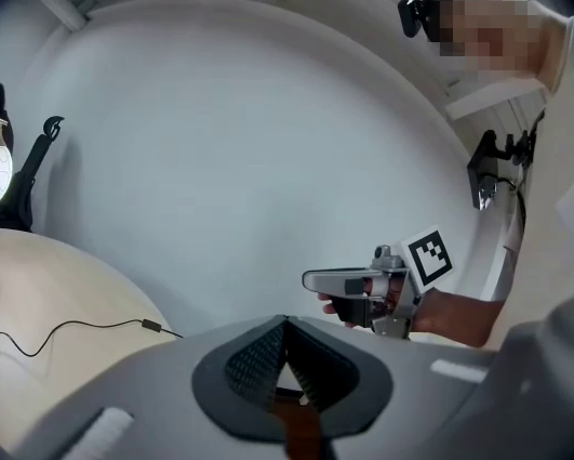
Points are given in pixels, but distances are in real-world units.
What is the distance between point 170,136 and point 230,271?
803mm

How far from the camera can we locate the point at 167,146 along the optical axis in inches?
27.81

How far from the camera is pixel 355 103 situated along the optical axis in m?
0.825

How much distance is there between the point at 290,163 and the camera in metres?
0.809

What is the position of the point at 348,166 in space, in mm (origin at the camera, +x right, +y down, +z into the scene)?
(340, -354, 848)

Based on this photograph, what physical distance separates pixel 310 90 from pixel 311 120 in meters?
0.214

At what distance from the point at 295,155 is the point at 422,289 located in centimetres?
80.7

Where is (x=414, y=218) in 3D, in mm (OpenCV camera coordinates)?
(844, -86, 930)

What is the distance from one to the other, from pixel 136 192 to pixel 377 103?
154.7 cm

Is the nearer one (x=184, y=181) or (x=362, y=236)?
(x=184, y=181)

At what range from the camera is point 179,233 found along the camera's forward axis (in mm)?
750

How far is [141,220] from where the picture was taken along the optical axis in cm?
70.7

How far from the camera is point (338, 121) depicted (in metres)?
0.823

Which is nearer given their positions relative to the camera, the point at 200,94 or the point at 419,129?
the point at 200,94

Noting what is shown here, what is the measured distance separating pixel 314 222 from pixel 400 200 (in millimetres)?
591

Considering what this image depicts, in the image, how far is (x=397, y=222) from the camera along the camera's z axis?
2.992 ft

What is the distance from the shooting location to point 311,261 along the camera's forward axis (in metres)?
0.859

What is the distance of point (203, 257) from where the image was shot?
0.777m

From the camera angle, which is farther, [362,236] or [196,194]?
[362,236]

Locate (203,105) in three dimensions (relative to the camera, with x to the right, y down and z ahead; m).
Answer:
(-0.450, -0.691, 0.720)

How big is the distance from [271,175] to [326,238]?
0.435 metres
